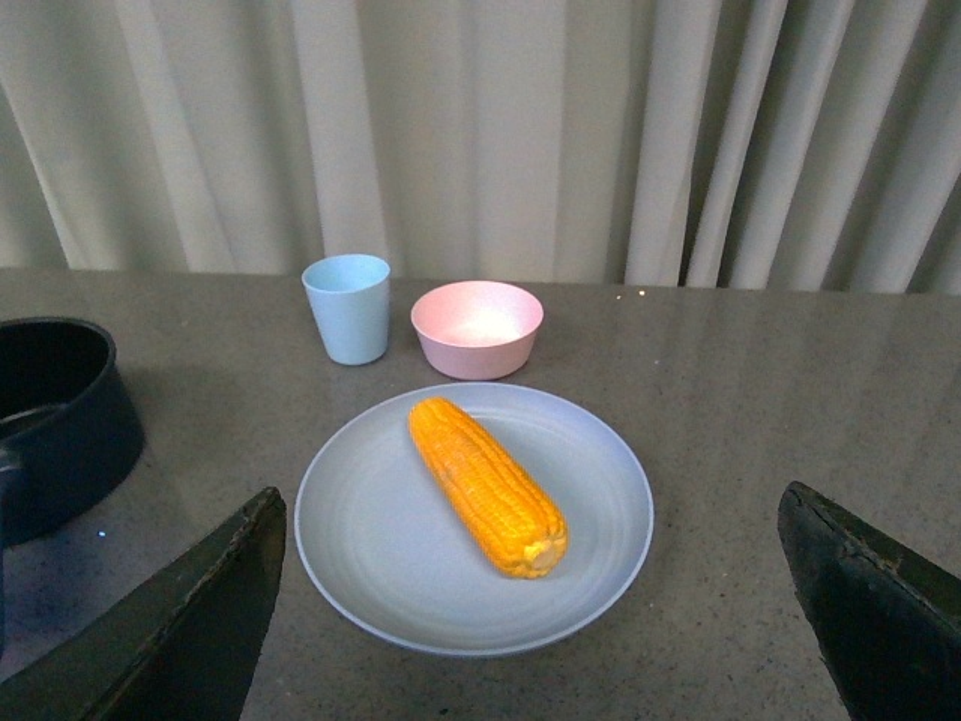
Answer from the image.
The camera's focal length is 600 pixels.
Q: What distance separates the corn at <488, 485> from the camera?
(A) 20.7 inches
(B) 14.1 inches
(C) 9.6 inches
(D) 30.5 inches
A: B
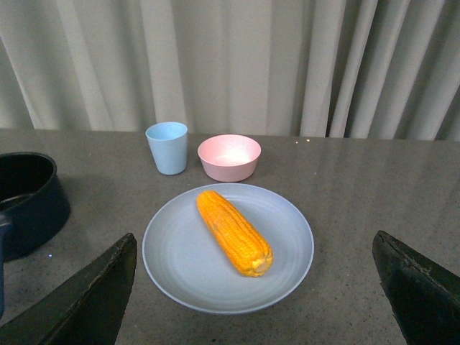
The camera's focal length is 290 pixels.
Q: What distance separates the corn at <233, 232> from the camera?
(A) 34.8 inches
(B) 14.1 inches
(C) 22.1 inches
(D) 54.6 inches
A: B
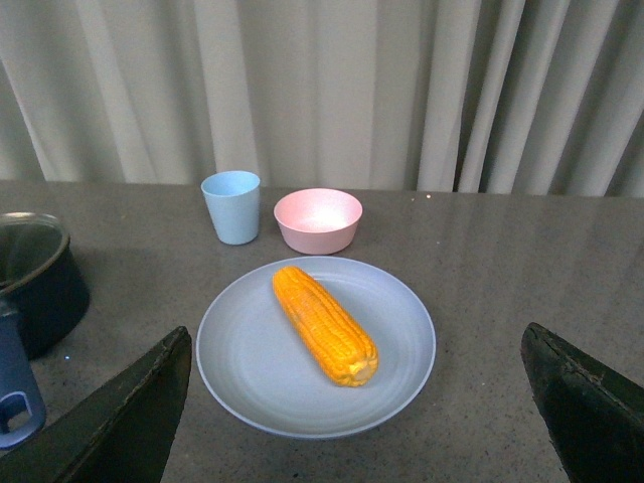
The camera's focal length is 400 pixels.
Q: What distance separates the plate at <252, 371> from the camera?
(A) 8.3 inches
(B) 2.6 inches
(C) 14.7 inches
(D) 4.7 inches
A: C
